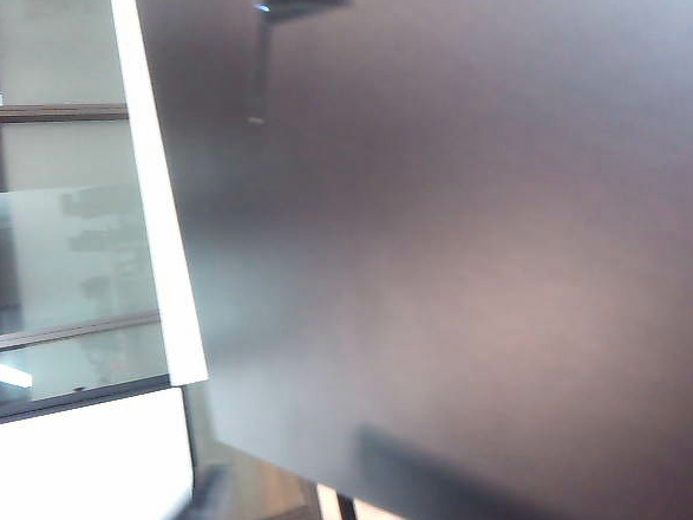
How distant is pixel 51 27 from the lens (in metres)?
2.265

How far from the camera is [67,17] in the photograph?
2.301m

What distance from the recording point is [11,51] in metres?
2.205

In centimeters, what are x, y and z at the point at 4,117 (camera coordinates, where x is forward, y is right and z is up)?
(218.9, -136.7, 56.9)

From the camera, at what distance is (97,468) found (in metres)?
1.215

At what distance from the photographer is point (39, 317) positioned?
2.233 m

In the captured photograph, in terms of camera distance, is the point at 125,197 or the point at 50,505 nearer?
the point at 50,505

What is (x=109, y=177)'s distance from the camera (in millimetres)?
2340

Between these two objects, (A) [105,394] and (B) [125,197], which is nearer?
(A) [105,394]

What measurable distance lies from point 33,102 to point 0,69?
0.572 ft

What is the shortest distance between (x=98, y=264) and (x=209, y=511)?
8.059 ft

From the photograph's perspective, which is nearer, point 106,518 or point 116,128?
point 106,518

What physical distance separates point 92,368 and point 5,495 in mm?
1221

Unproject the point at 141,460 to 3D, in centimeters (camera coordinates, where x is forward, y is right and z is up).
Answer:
(124.6, -46.7, -45.6)

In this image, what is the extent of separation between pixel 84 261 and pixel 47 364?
17.24 inches

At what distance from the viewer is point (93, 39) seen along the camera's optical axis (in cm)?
234.2

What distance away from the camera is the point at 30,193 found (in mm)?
2227

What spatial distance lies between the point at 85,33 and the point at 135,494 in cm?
196.0

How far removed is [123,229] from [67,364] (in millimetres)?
598

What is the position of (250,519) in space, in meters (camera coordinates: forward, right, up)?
(2.118, -0.371, -1.009)

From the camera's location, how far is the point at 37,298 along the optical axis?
223.1 centimetres
